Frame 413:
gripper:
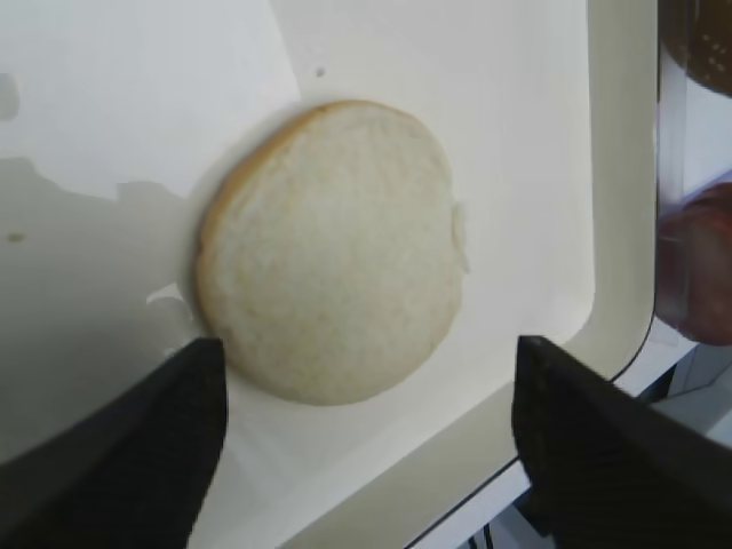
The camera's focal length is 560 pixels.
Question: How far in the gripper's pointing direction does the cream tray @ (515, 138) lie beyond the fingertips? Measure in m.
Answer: about 0.112 metres

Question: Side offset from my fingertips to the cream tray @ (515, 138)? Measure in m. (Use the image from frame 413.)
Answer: right: 0.057 metres

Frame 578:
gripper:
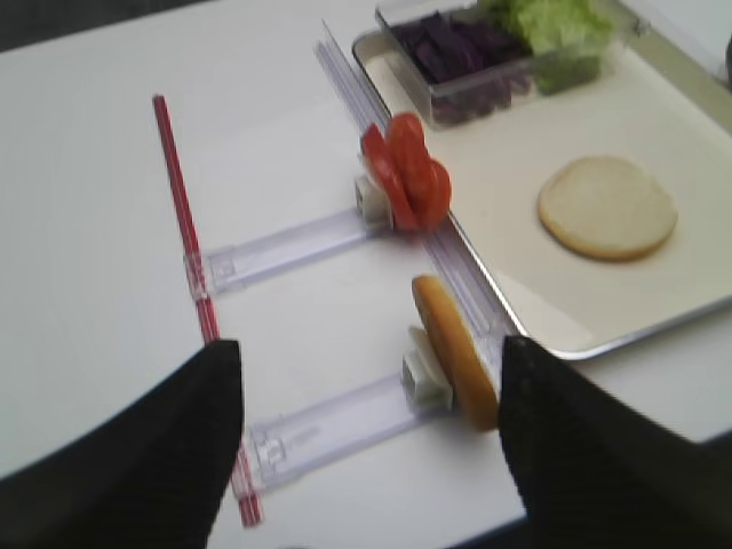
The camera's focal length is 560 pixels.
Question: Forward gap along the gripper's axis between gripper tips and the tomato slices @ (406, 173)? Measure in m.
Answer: about 0.282 metres

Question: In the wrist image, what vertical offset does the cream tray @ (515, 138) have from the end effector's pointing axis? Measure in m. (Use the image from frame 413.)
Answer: up: 0.031 metres

